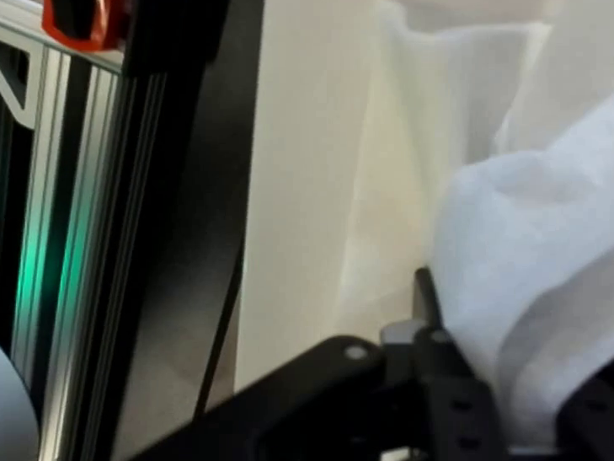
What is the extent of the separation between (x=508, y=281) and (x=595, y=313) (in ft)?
0.058

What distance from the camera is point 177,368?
0.342 meters

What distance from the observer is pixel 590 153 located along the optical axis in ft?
0.407

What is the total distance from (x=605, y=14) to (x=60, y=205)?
0.233 m

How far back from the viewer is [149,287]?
1.080 ft

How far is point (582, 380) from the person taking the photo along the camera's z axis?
0.335 ft

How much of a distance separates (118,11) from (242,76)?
5.8cm

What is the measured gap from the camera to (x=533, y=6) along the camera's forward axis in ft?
0.467

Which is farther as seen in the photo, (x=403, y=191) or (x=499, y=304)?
(x=403, y=191)

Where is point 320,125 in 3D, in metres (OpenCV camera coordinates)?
(0.004, -0.029, 0.168)

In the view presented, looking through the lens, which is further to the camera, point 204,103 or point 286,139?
point 204,103

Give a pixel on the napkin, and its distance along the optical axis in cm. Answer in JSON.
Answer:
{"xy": [571, 197], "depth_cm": 12.3}

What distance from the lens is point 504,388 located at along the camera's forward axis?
0.373ft

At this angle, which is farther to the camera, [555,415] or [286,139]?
[286,139]

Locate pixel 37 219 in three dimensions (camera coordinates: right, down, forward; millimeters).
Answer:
(-122, -5, 286)

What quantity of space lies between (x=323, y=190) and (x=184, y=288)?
16.9cm

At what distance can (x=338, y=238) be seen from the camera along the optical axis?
6.98 inches

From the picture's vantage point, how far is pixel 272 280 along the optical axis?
18.9 centimetres
